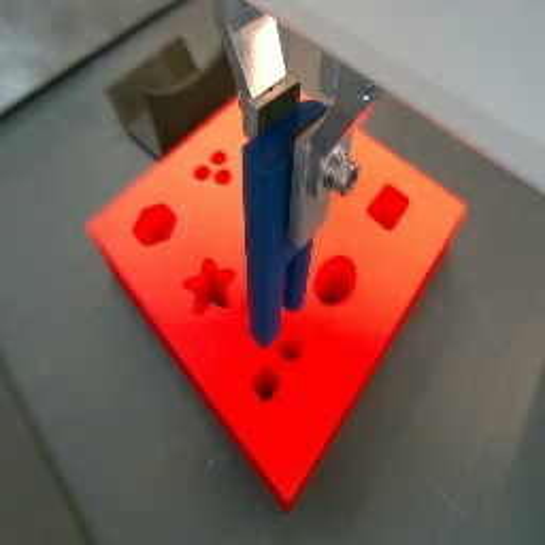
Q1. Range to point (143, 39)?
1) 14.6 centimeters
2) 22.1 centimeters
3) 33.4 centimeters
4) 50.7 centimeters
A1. 4

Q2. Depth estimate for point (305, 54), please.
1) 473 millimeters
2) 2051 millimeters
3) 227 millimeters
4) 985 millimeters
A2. 1

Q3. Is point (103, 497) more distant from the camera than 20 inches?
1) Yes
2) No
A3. 2

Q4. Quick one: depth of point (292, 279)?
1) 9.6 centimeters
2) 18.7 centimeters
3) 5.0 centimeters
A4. 2

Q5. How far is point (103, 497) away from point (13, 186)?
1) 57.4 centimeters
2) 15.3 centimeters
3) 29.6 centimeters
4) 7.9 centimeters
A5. 3

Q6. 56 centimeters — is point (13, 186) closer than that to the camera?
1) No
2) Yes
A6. 2

